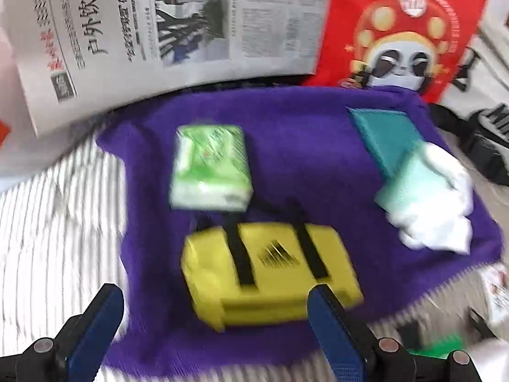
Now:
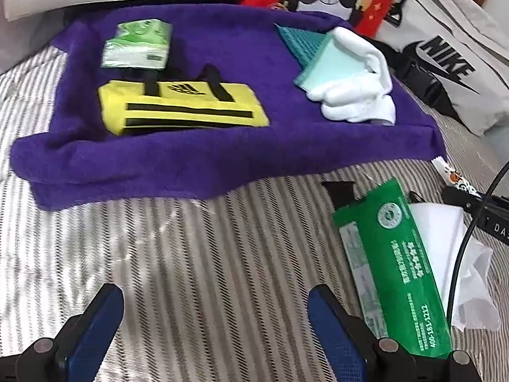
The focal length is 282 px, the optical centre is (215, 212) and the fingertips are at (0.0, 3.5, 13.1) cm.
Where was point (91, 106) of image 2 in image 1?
[166, 260]
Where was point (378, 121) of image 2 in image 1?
[456, 251]
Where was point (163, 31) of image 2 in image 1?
[239, 156]
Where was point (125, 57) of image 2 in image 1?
[200, 196]
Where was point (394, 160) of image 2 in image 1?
[458, 275]
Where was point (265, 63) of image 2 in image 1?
[342, 169]
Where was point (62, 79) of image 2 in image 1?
[127, 225]
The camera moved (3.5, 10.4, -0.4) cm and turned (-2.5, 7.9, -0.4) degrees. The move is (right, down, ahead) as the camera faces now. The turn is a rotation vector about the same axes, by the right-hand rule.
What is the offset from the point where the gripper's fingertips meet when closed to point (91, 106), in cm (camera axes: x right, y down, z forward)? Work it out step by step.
Same point in image 1: (166, 260)
Lens distortion: too large to triangulate
Depth by eye ≈ 18.5 cm
Right of the camera ≈ -9.3 cm
Down from the camera ≈ -7.9 cm
From the fingertips = (right, down, depth) − fingertips = (-9.3, -7.9, 18.5) − (0.0, 3.5, 13.1) = (-9.3, -11.4, 5.4) cm
If I closed now, would that point be between the fingertips? no
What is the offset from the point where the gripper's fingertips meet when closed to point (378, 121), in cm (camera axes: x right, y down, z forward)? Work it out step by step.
Same point in image 1: (456, 251)
Lens distortion: too large to triangulate
Depth by eye ≈ 20.8 cm
Right of the camera ≈ 14.3 cm
Down from the camera ≈ -8.0 cm
From the fingertips = (right, down, depth) − fingertips = (14.3, -8.0, 20.8) − (0.0, 3.5, 13.1) = (14.3, -11.5, 7.7) cm
If I closed now, would that point be between the fingertips? no
